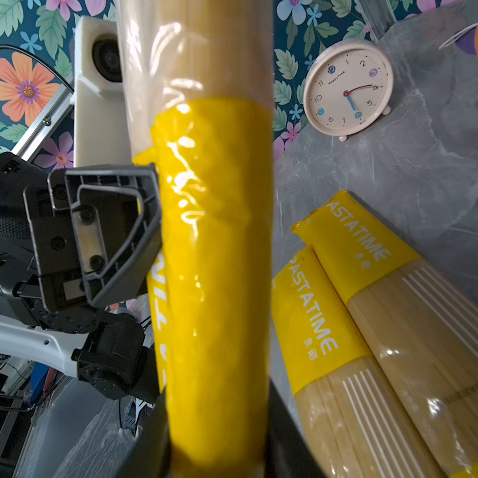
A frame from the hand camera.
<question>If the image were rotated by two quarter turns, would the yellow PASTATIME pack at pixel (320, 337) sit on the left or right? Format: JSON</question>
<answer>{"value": "left"}</answer>
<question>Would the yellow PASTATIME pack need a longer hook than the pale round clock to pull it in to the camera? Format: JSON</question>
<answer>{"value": "no"}</answer>
